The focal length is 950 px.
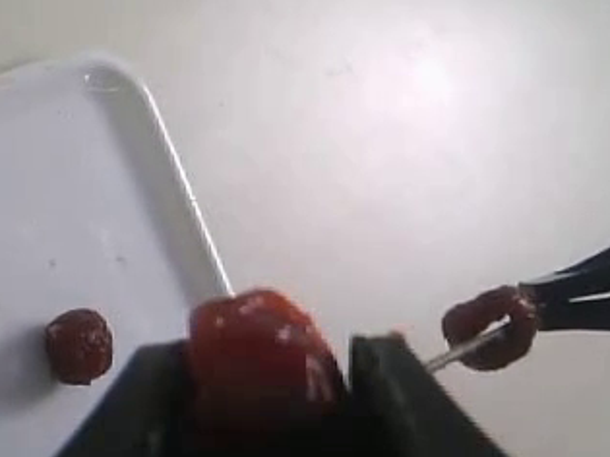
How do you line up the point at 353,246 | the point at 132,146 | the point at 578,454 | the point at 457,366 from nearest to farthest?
the point at 132,146 → the point at 353,246 → the point at 457,366 → the point at 578,454

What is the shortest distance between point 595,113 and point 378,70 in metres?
0.252

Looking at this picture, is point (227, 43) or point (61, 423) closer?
point (61, 423)

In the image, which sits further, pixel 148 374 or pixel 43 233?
pixel 43 233

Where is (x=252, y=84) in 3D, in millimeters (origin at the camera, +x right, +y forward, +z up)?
(-26, 468, 72)

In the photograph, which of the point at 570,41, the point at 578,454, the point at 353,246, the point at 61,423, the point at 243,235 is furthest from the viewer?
the point at 570,41

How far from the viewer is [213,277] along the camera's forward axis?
422 millimetres

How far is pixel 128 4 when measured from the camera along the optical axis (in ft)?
1.374

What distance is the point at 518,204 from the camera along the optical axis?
0.624 meters

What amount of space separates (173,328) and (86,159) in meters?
0.080

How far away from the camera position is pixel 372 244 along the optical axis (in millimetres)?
513

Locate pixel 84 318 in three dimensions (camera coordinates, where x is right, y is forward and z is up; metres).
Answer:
(-0.082, 0.352, -0.033)

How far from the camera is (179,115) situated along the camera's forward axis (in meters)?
0.430

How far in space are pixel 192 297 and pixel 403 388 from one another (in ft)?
1.046

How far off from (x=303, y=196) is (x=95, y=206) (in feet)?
0.417

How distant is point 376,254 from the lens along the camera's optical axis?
0.514m

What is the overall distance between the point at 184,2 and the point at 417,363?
0.364m

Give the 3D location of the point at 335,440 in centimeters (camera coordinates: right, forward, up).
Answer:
(0.3, 10.9, -2.3)

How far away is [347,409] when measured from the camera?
0.365 ft

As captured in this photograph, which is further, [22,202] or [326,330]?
[326,330]

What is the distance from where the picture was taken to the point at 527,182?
2.090 ft

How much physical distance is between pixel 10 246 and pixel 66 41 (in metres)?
0.093

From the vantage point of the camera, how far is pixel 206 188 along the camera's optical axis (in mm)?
434
